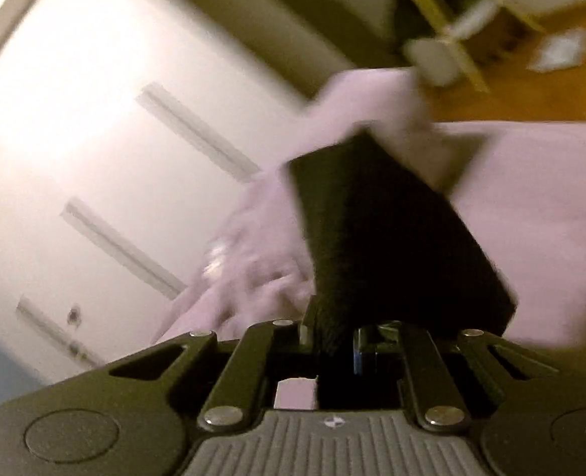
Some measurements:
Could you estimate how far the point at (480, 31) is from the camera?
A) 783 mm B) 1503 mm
B)
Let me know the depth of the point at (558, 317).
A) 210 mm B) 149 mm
A)
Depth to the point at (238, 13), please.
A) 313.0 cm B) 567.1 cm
A)
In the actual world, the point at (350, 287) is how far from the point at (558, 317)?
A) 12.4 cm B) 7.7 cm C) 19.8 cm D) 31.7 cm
C)
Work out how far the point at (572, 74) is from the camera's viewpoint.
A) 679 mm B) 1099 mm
B)
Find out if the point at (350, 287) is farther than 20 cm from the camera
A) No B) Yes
A)
